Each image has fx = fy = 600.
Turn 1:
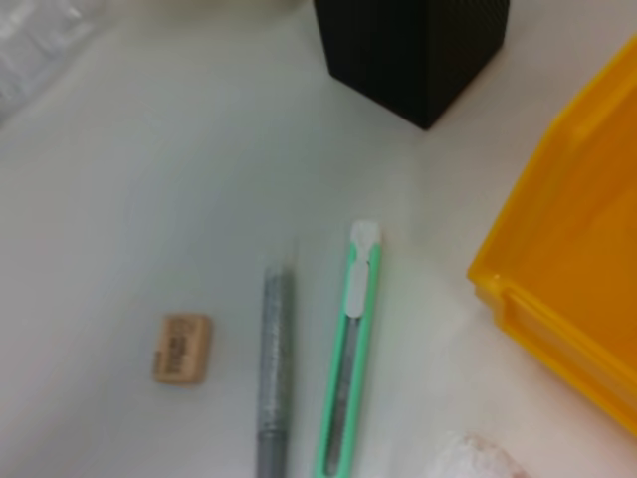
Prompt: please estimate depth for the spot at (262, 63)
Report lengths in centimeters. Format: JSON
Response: {"value_cm": 35.9}

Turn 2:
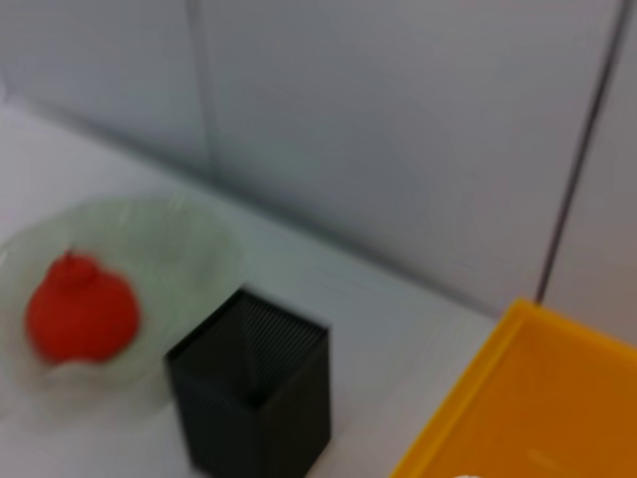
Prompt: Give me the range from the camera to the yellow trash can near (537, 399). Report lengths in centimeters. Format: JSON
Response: {"value_cm": 44.3}

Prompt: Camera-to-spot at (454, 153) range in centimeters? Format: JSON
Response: {"value_cm": 51.0}

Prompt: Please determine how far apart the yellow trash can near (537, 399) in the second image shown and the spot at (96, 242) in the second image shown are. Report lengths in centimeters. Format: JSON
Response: {"value_cm": 41.3}

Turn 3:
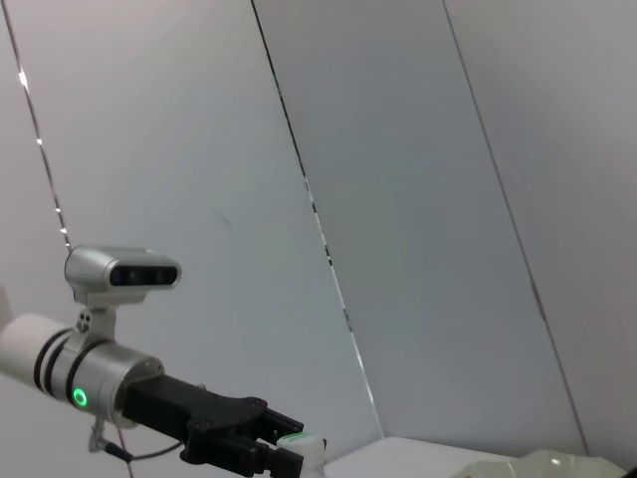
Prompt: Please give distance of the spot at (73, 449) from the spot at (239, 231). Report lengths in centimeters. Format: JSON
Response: {"value_cm": 40.2}

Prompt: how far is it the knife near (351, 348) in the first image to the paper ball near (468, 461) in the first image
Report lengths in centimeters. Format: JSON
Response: {"value_cm": 6.7}

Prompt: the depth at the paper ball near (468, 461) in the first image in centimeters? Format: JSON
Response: {"value_cm": 25.1}

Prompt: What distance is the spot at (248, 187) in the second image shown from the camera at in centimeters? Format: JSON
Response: {"value_cm": 68.6}

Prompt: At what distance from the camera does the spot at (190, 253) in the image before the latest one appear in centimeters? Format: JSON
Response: {"value_cm": 57.4}

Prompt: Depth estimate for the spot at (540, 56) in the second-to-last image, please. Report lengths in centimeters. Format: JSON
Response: {"value_cm": 43.2}

